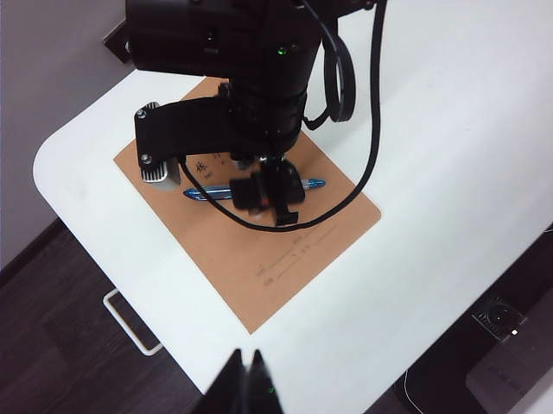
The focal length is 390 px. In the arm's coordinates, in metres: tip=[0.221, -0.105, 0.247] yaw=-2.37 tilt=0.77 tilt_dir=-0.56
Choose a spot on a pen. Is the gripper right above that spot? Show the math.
Pen: at (218, 191)
Spot straight below the gripper: (343, 320)
Error right in the picture: about -0.128 m
Error up in the picture: about 0.128 m
Picture right, in the arm's axes = (cos(yaw), sin(yaw)) = (cos(-2.37), sin(-2.37)) = (-0.717, -0.697)
Picture up, in the arm's axes = (-sin(yaw), cos(yaw)) = (0.697, -0.717)
Move = error right * picture right + error up * picture up = -0.128 * (-0.717, -0.697) + 0.128 * (0.697, -0.717) = (0.181, -0.003) m
Target = tip + move = (0.221, -0.105) + (0.181, -0.003) = (0.402, -0.108) m
Length of the move = sqrt(0.181^2 + (-0.003)^2) = 0.181 m
Lined up (within 0.02 m)? 0.181 >= 0.02, so no
